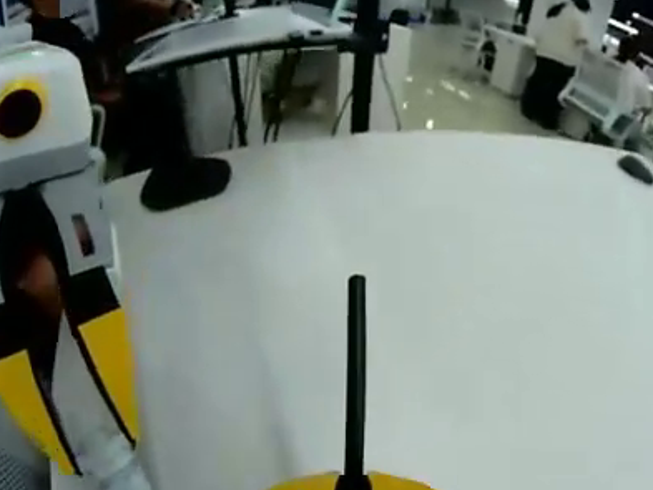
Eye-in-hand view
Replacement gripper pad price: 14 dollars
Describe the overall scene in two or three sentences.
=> A pale, curved tabletop fills most of the view, with a black rod rising from the bottom edge and a white, black and yellow device on the left. Beyond the table is a busy indoor space with a shiny floor, office-like furniture and a few people in the background.
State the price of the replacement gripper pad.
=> 14 dollars
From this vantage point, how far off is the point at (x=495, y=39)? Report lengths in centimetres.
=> 318.7 cm
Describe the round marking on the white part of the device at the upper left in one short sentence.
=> It is a dark circle surrounded by a yellow ring.
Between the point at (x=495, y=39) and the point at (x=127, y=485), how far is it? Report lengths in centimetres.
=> 443.8 cm
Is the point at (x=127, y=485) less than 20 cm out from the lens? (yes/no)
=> Yes
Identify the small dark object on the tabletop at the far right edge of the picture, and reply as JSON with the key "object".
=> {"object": "computer mouse"}
